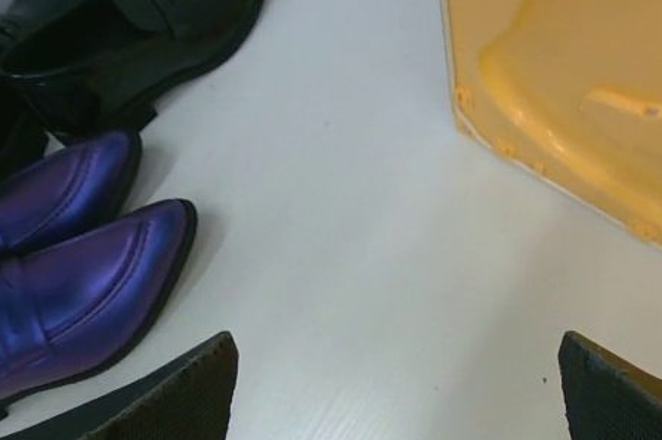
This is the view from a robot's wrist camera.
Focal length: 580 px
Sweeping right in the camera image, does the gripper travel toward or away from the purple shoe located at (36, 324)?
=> Away from
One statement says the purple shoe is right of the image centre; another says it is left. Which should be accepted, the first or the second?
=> The second
